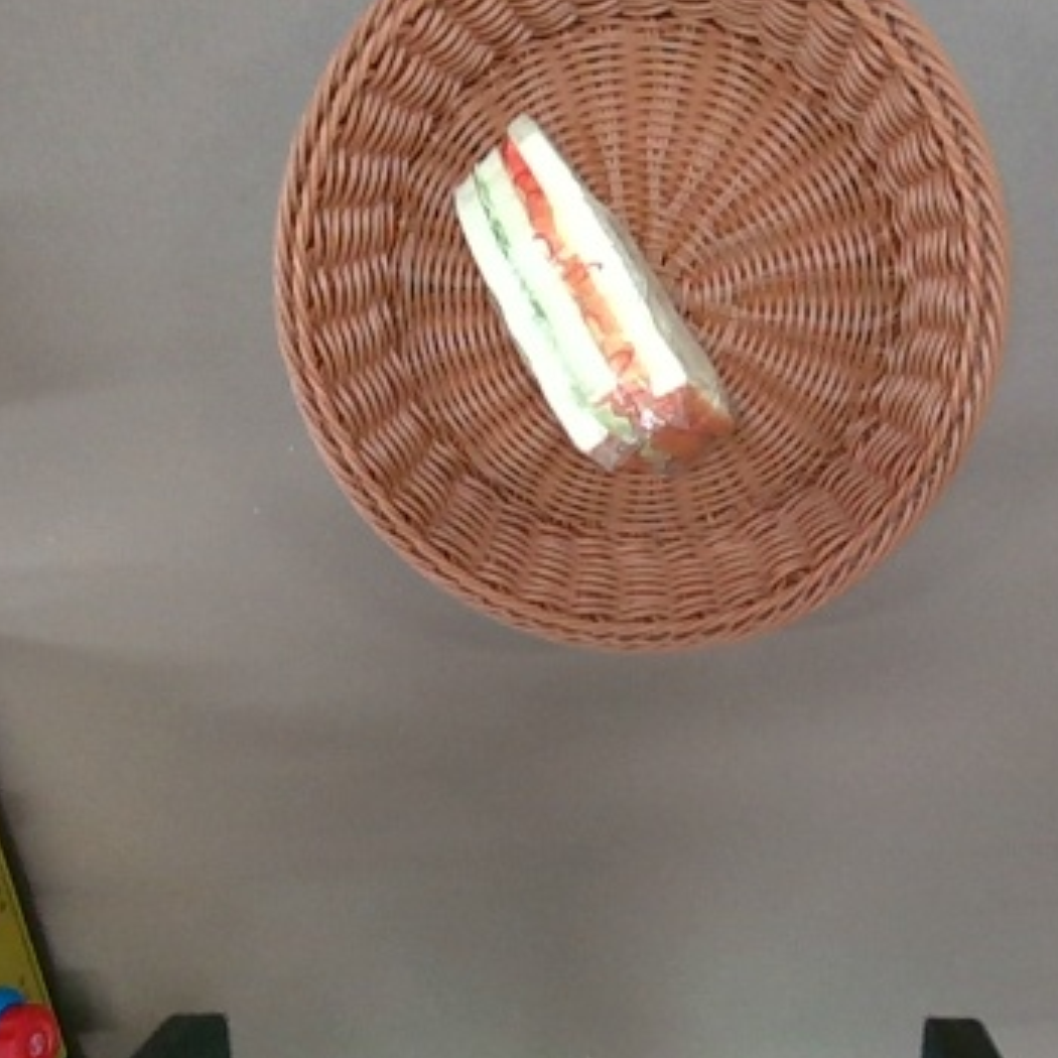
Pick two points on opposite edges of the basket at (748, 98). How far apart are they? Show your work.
True span ≈ 29.0 cm
Opposite edges: (276, 284), (1005, 284)
Span in pixels = 1005 − 276 = 729 px
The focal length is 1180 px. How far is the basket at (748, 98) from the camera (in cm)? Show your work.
Depth = focal length × true span ÷ span in pixels = 1180 × 29.0 ÷ 729 = 46.9 cm
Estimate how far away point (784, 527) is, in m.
0.529
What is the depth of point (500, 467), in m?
0.535
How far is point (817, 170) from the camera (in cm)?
48.5
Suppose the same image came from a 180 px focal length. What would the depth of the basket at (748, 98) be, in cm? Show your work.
Depth = focal length × true span ÷ span in pixels = 180 × 29.0 ÷ 729 = 7.2 cm
